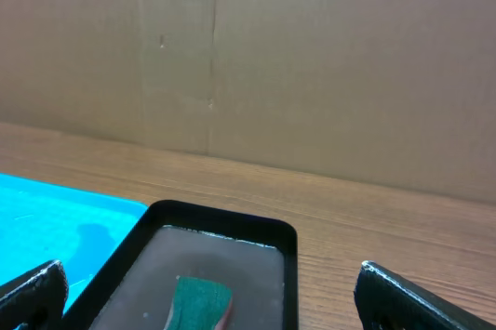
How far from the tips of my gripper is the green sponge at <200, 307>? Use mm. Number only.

219

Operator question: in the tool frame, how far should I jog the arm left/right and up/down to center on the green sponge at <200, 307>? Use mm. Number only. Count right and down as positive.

(-9, 172)

